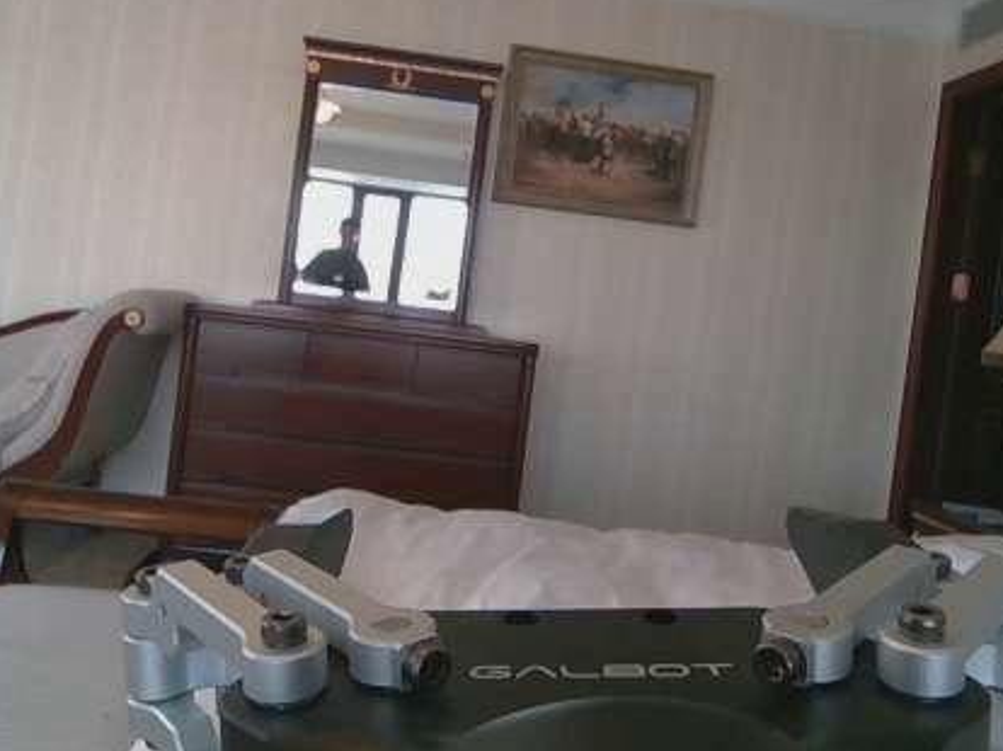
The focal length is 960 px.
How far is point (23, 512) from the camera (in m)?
1.614
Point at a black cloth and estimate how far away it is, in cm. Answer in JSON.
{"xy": [335, 270], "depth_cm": 357.4}
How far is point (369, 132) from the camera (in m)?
3.575
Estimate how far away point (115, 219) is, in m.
3.505
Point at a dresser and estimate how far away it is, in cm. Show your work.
Pixel: (304, 403)
Endpoints: (178, 396), (524, 438)
Apparent size = sqrt((524 - 178)^2 + (438 - 396)^2) = 349 px
Physical size ≈ 113.3 cm
Distance = focal length * physical size / apparent size = 960 * 113.3 / 349 = 311.7 cm
